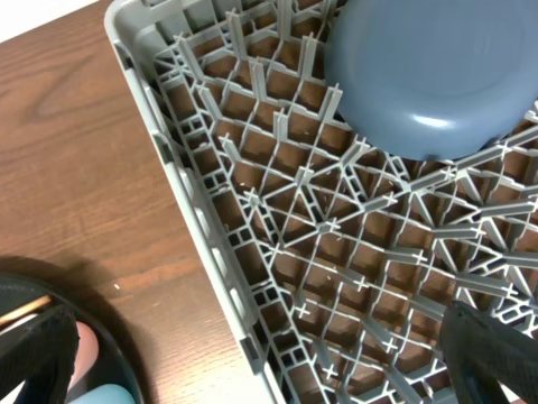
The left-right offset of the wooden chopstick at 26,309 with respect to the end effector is 0.25 m left.
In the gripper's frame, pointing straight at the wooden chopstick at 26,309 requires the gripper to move down.
